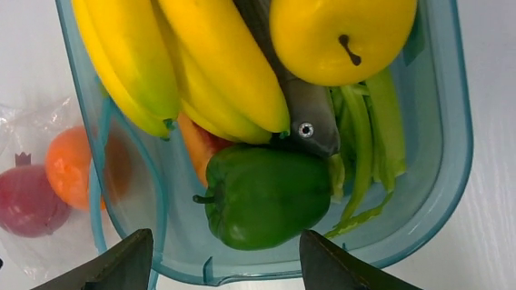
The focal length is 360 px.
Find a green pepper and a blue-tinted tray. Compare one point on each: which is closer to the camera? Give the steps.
Green pepper: pixel (271, 192), depth ≈ 23.5 cm
Blue-tinted tray: pixel (442, 187), depth ≈ 19.3 cm
Comparison: 19.3 < 23.5
Closer to the camera: blue-tinted tray
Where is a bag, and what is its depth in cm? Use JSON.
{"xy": [16, 124], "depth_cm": 42.1}
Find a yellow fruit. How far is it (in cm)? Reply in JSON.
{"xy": [342, 24], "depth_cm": 18.5}
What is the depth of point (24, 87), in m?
0.407
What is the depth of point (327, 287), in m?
0.109
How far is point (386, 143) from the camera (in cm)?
24.4
